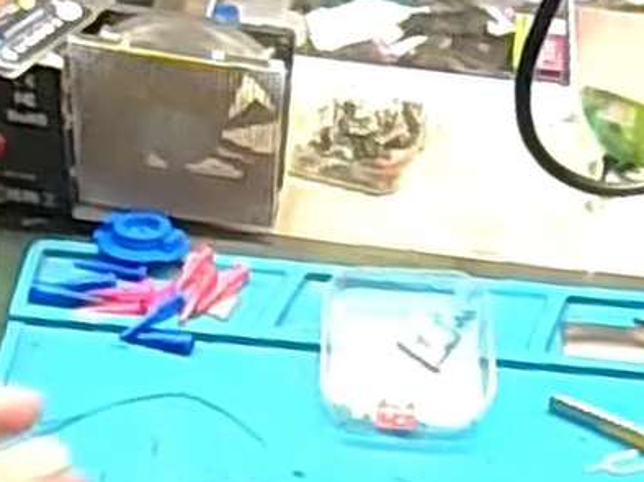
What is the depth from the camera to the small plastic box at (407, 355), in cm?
46.7
